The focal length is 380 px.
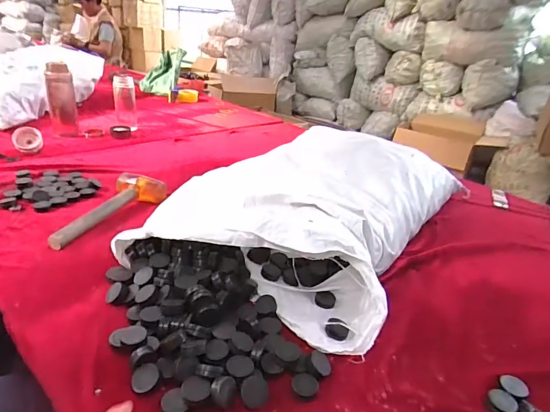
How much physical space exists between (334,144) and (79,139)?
2.737ft

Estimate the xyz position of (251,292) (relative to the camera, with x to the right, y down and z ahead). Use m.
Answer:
(-0.038, 0.142, 0.626)

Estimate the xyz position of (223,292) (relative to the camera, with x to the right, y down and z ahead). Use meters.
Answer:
(-0.075, 0.126, 0.559)

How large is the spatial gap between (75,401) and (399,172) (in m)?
0.715

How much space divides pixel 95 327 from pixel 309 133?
2.389 feet

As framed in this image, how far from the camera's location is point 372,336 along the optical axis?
0.514 metres

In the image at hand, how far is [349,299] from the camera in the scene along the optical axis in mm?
614

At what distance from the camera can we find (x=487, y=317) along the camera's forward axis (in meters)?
0.800

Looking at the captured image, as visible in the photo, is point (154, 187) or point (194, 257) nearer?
point (194, 257)

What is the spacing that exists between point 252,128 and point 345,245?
1005 mm

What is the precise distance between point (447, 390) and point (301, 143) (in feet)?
2.222

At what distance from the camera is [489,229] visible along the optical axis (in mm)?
1077

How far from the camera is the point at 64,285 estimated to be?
24.31 inches

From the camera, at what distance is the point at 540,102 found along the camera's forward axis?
2.372 meters

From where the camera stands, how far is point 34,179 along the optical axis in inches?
35.36

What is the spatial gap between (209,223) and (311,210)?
171 mm

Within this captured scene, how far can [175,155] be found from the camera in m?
1.198

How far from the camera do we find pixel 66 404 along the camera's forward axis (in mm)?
435

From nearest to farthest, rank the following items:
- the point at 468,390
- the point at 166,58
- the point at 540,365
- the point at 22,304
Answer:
the point at 468,390
the point at 22,304
the point at 540,365
the point at 166,58

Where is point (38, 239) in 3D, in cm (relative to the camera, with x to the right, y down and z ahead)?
(-44.9, 6.4, 72.9)

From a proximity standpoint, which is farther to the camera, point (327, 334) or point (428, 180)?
point (428, 180)

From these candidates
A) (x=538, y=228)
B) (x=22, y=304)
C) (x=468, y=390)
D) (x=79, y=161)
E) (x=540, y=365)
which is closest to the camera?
(x=468, y=390)

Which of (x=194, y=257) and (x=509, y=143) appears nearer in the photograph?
(x=194, y=257)
